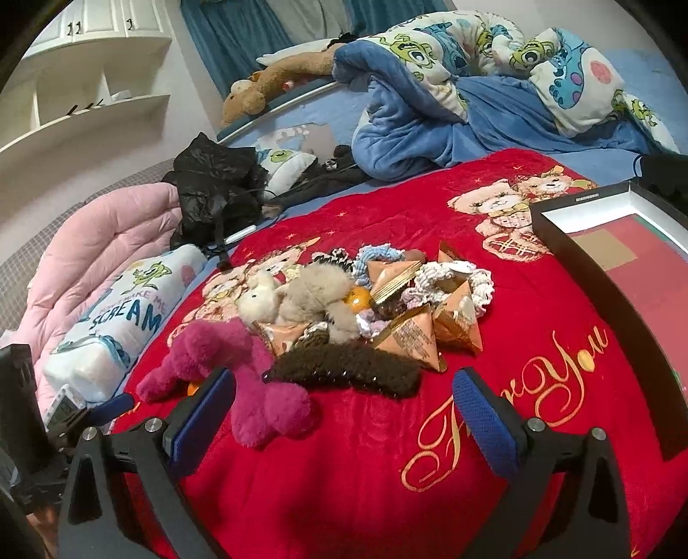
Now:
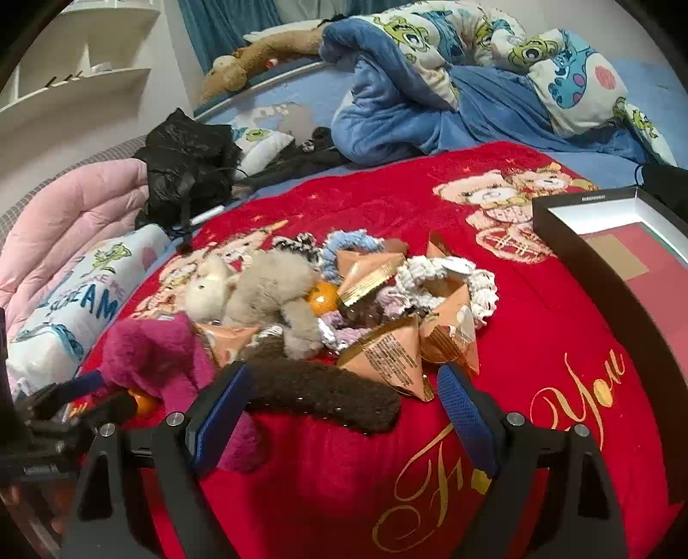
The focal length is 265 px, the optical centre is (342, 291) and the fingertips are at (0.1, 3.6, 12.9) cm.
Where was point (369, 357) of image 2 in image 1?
[396, 338]
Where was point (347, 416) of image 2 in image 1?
[380, 382]
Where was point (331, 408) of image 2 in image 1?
[368, 378]
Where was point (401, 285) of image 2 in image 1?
[419, 285]
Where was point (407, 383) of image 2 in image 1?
[425, 356]
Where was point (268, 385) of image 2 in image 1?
[320, 363]
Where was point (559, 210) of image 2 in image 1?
[554, 212]
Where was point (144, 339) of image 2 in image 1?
[214, 334]
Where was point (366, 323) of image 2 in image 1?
[393, 315]
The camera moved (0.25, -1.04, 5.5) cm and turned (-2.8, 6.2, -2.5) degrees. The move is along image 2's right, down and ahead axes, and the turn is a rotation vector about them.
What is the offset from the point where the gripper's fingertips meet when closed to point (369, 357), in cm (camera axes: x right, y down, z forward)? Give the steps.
In image 1: (396, 338)
Lens distortion: small
Corrected for the turn = (396, 338) rotated by (2.8, -6.2, 2.5) degrees = (365, 326)
Shift in y = 326 - 357 = -31 px
Pixels from centre = 326 - 291 = 35 px
Depth = (focal length * move down - pixels from centre * move ahead) / shift = (265 * (-1.04) - 35 * 5.5) / (-31) = (-275.6 - 192.5) / (-31) = -468.1 / (-31) = 15.1 cm
Right of the camera ≈ 1.6 cm
Down from the camera ≈ 3.9 cm
From the fingertips = (right, down, depth) - fingertips = (1.6, 3.9, 15.1) - (0.1, 3.6, 12.9) = (1.5, 0.3, 2.2) cm
Is that point where the fingertips would close? no
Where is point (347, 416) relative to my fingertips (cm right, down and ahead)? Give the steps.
In image 1: (380, 382)
Lens distortion: too large to triangulate
Depth ≈ 13.3 cm
Right of the camera ≈ 0.3 cm
Down from the camera ≈ 6.8 cm
From the fingertips = (right, down, depth) - fingertips = (0.3, 6.8, 13.3) - (0.1, 3.6, 12.9) = (0.2, 3.2, 0.4) cm
Is that point where the fingertips would close? no
